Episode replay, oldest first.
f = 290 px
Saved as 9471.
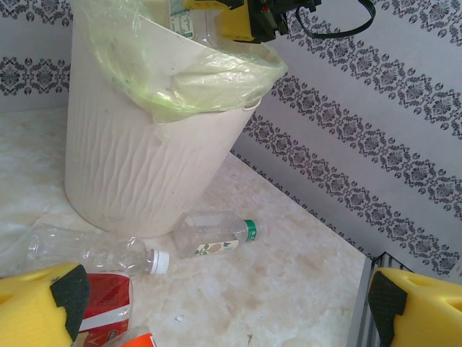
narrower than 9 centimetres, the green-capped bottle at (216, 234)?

Yes.

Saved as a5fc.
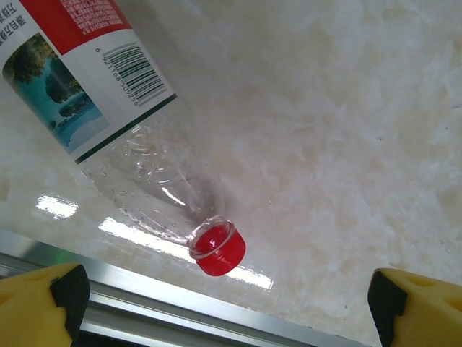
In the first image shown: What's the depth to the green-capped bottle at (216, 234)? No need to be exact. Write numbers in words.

Forty-four centimetres.

